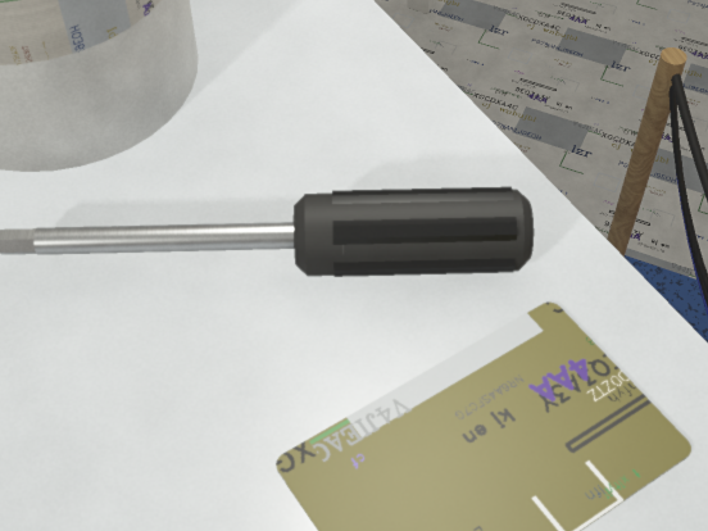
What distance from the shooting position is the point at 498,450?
0.251 metres

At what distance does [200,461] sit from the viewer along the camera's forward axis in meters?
0.250

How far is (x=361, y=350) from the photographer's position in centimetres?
26.9

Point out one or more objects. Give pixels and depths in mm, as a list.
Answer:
- screwdriver (336, 234): 266 mm
- card (481, 463): 249 mm

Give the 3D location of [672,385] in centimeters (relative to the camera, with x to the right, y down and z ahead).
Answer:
(8.0, 3.0, 26.3)

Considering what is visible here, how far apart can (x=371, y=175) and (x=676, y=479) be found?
0.395 ft

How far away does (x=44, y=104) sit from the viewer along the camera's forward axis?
0.948ft

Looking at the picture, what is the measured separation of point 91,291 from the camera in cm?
28.1

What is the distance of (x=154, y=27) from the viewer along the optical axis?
29.5 cm

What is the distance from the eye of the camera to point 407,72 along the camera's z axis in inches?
13.16

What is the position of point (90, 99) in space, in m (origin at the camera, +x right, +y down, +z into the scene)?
(-0.072, -0.045, 0.293)

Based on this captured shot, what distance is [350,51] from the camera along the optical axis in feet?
1.116
